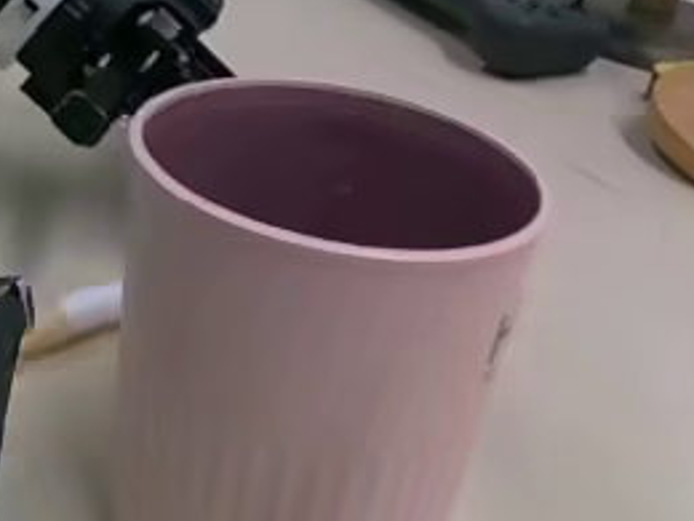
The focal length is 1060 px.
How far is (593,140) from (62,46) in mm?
286

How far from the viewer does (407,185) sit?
9.40 inches

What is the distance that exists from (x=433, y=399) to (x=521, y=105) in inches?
14.05

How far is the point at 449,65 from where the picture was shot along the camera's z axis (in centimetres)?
56.1

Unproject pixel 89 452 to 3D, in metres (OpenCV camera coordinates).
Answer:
(-0.063, 0.047, 0.260)

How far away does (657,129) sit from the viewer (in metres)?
0.493

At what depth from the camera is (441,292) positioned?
0.181 metres

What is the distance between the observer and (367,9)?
623mm

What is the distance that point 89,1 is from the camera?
300 millimetres

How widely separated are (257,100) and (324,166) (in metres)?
0.023

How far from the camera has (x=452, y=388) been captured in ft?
0.650

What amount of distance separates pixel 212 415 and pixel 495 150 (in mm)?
81

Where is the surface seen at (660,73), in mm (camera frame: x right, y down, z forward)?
(158, -95, 527)

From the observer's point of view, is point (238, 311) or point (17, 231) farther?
point (17, 231)

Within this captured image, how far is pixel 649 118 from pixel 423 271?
359 millimetres

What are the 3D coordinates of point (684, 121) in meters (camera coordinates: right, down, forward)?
(0.158, -0.066, 0.491)

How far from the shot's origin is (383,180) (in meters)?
0.242

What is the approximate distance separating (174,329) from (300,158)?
66 millimetres

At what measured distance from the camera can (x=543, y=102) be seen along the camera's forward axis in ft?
1.769
